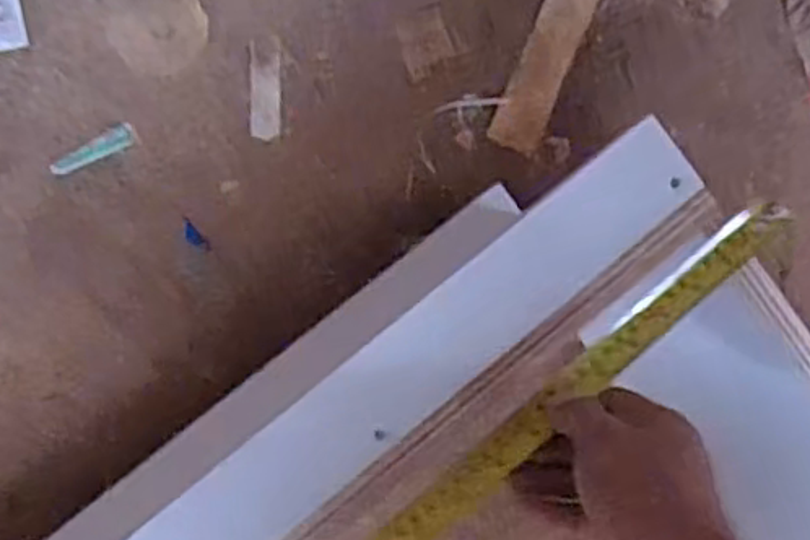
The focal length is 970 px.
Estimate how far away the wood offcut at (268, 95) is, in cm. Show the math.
Edge pixels: (266, 35), (265, 141)
Physical span ~ 9.0 cm
Span in pixels = sqrt((266 - 265)**2 + (141 - 35)**2) = 106 px
Distance = focal length * physical span / span in pixels = 970 * 9.0 / 106 = 82.4 cm
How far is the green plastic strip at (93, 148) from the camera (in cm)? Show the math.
Edge pixels: (53, 175), (133, 128)
Physical span ~ 7.5 cm
Span in pixels = sqrt((133 - 53)**2 + (175 - 128)**2) = 93 px
Distance = focal length * physical span / span in pixels = 970 * 7.5 / 93 = 78.2 cm
